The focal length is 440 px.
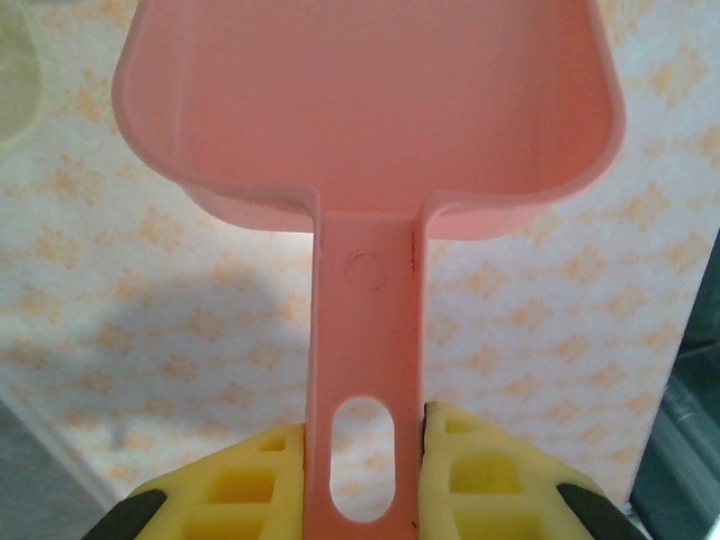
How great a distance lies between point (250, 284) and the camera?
550mm

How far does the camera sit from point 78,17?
0.384 meters

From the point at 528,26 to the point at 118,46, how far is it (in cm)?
39.1

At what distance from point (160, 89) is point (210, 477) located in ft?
0.354

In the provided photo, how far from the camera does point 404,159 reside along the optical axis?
0.468 feet

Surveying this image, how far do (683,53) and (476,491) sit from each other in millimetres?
516

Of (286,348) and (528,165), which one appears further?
(286,348)

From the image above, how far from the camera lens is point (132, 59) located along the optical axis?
0.115 m

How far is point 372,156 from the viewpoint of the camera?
143mm

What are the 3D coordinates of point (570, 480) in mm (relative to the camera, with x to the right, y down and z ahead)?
(31, 31, 64)

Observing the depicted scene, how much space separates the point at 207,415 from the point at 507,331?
18.41 inches

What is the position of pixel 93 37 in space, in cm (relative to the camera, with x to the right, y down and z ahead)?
(-23.4, -21.0, 39.3)

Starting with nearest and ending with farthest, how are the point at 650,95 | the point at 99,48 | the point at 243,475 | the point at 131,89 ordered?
the point at 243,475 < the point at 131,89 < the point at 99,48 < the point at 650,95

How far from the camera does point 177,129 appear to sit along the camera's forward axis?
0.442ft

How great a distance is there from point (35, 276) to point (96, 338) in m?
0.109

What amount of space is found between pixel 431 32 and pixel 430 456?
0.429 feet

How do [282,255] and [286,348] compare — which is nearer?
[282,255]

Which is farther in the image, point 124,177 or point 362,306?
point 124,177

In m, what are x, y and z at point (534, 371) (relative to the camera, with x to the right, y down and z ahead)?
(0.269, 0.150, 0.657)

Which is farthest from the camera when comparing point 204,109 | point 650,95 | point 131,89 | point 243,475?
point 650,95

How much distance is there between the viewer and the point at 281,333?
0.598m

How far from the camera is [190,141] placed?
13.7 centimetres

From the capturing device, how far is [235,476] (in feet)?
0.232
